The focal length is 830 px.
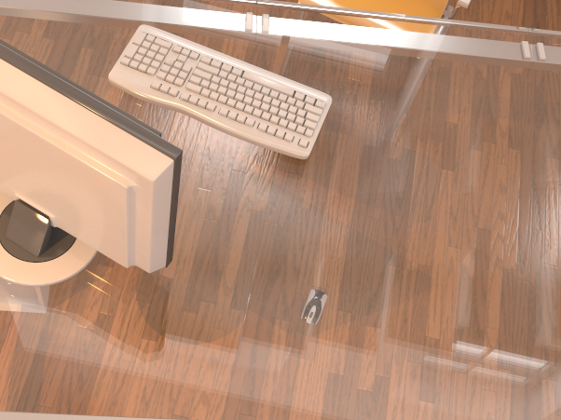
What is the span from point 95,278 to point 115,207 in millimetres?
268

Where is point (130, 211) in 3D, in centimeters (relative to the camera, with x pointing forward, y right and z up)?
(135, -25, 0)

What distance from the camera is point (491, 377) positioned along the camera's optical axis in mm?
1596

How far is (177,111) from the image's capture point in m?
1.78

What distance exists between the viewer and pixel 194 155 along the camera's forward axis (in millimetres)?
1743

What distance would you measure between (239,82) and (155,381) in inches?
27.3

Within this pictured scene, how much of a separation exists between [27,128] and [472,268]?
0.93 meters

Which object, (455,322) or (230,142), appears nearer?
(455,322)

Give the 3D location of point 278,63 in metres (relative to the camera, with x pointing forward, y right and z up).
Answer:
(1.90, -0.01, 0.33)

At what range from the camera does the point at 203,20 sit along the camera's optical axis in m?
1.93

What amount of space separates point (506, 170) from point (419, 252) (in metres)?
0.31

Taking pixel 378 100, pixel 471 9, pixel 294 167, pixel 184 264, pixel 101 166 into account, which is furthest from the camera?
pixel 471 9

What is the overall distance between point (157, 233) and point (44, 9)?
0.75m

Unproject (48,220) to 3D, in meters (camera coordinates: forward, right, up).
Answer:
(1.52, -0.43, -0.02)

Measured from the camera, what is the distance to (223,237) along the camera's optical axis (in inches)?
65.2

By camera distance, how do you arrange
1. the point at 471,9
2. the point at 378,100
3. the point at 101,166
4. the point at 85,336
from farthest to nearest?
the point at 471,9
the point at 378,100
the point at 85,336
the point at 101,166

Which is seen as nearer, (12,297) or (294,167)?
(12,297)

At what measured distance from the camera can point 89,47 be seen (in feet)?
6.04

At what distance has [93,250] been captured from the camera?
1584 millimetres

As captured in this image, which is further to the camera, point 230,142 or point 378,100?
point 378,100

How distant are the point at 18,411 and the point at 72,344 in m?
0.15

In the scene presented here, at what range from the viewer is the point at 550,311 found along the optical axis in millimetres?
1689

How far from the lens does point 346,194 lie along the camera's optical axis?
69.1 inches
